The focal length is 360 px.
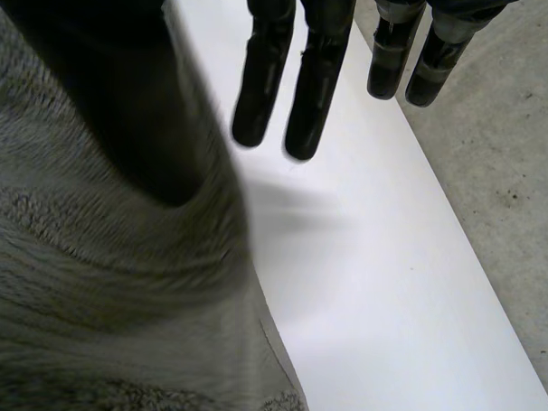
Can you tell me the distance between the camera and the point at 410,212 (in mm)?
413

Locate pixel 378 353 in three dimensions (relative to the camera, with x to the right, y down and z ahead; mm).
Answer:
(79, 112, 270)

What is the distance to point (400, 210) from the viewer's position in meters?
0.398

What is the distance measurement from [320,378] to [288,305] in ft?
0.160

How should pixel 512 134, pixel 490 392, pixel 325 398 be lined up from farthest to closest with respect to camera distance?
pixel 512 134 → pixel 490 392 → pixel 325 398

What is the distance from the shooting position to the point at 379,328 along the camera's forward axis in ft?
0.928

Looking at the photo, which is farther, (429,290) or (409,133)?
(409,133)

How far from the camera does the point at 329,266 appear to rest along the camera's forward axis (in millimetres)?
277

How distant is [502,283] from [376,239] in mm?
260

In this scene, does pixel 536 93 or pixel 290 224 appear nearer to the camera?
pixel 290 224

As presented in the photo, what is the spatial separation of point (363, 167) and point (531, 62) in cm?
29.7

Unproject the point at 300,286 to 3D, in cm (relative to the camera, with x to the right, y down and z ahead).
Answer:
(1.9, 5.6, 24.8)

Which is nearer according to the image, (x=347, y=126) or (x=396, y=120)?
(x=347, y=126)

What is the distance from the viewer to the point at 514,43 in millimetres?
478

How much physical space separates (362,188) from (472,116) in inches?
10.80

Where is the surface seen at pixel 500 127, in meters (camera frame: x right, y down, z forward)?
(0.313, -0.108, 0.485)

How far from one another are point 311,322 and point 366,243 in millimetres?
111

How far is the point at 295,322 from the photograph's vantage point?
23.1cm

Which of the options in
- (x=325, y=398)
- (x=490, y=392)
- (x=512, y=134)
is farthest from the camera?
(x=512, y=134)

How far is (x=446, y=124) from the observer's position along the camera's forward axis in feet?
1.766

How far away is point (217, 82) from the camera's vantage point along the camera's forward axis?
0.283 m

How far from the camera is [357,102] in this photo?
0.463m

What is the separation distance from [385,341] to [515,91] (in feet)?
1.327
